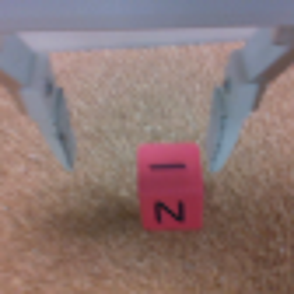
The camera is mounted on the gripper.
What size is the pink block at pixel [173, 187] along its longest edge?
Best guess, 4.8 cm.
For the pink block at pixel [173, 187], is its width over 5 cm? True or false?
False
Could you estimate how far the pink block at pixel [173, 187] is from the camera?
It's about 19.7 cm away.
